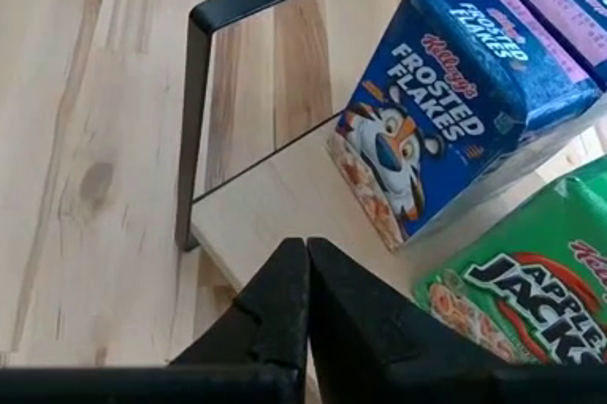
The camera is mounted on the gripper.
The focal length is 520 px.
the blue cereal box at (471, 84) width (real) ... 73 mm
estimated depth of the blue cereal box at (471, 84) ... 194 mm
